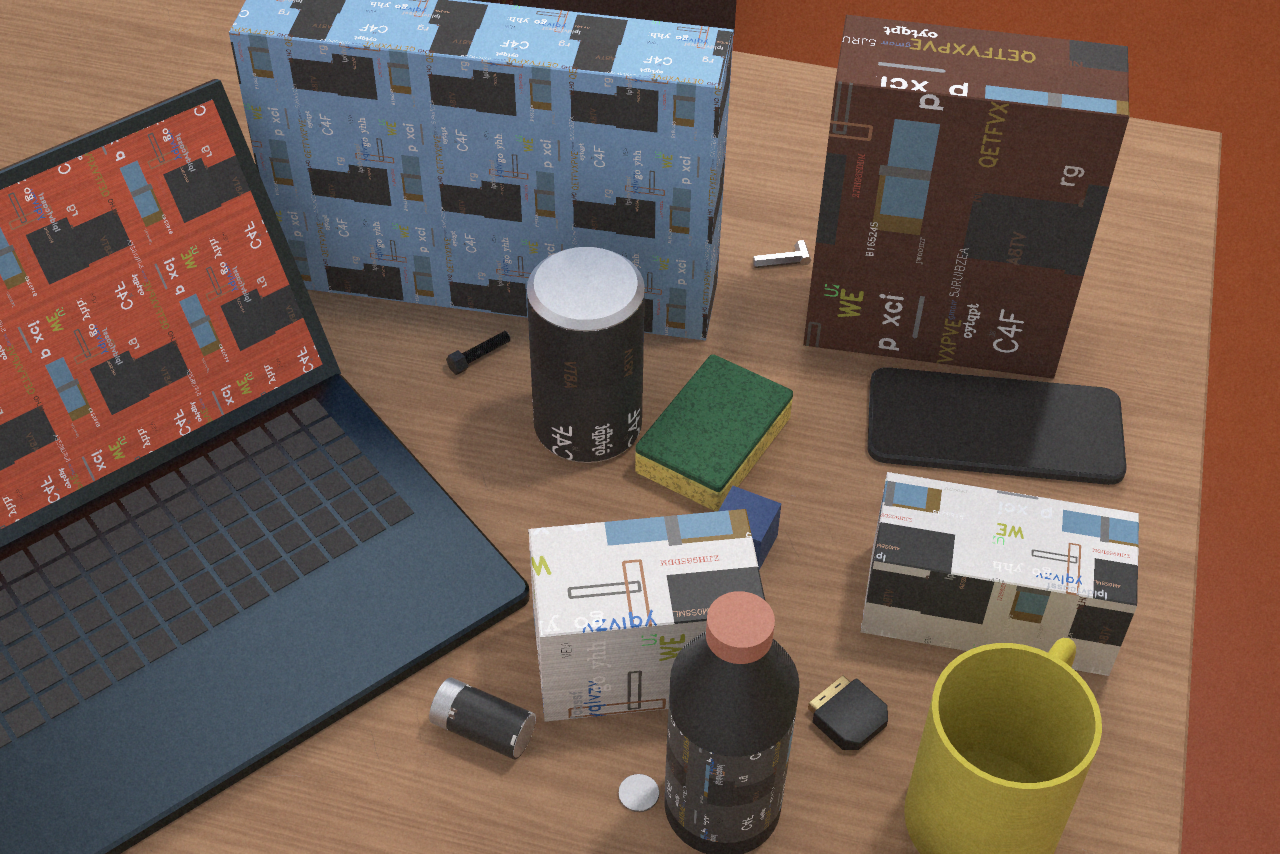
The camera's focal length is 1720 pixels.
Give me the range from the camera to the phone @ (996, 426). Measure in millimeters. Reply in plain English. Looks like 1046 millimeters.
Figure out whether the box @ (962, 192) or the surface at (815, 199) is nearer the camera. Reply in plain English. It's the box @ (962, 192).
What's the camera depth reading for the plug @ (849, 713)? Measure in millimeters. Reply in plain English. It's about 910 millimeters away.
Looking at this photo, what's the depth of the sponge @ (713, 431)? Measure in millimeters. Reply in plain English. Around 1018 millimeters.
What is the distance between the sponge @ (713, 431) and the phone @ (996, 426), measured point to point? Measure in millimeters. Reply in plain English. It comes to 175 millimeters.
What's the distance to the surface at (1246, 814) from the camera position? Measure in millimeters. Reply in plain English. The depth is 1735 millimeters.
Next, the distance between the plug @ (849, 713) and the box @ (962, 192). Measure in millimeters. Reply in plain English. Close to 303 millimeters.
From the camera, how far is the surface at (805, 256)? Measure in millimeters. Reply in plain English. The camera is 1143 millimeters from the surface at (805, 256).
